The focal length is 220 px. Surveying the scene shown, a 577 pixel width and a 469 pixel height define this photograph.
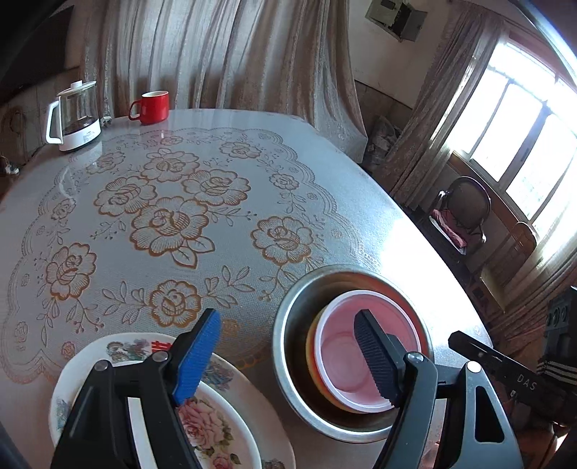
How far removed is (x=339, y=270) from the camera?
0.723 feet

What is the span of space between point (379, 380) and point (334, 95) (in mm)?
1976

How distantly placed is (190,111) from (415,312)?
0.773m

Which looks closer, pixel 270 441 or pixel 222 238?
pixel 270 441

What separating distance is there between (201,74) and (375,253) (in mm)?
1731

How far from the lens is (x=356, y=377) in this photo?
196mm

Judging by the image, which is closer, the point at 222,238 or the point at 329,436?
the point at 329,436

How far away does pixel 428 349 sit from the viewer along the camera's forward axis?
18.5cm

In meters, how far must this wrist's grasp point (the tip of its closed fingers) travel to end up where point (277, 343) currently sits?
0.044

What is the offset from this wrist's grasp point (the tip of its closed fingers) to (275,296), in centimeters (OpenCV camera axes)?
(-1.2, 1.5, 11.5)

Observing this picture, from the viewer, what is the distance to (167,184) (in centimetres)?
31.7

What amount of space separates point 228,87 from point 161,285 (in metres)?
1.733

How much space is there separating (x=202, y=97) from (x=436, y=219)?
83.20 inches

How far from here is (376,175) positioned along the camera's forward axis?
226.9cm

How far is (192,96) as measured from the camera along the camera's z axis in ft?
4.207

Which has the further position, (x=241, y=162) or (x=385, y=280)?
(x=241, y=162)

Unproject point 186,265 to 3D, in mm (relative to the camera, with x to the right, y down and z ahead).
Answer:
(-116, 15, 237)

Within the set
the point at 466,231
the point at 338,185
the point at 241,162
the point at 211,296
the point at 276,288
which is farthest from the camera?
the point at 466,231

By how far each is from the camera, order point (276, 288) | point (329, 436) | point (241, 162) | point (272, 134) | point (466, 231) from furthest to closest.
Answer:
point (466, 231), point (272, 134), point (241, 162), point (276, 288), point (329, 436)

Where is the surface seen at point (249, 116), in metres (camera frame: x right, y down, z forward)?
(-0.122, -0.447, 0.625)

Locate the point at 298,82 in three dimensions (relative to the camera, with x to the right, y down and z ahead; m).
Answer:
(0.093, -1.284, 1.320)

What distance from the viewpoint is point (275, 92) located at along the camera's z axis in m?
1.384

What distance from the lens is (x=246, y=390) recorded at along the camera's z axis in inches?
5.46

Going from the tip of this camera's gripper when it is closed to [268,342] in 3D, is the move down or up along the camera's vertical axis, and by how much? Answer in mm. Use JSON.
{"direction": "down", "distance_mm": 56}

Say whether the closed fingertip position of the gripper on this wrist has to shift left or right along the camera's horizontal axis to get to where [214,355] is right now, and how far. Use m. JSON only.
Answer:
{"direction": "left", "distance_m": 0.054}

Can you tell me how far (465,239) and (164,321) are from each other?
2.134 metres

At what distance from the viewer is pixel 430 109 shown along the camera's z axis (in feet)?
5.016
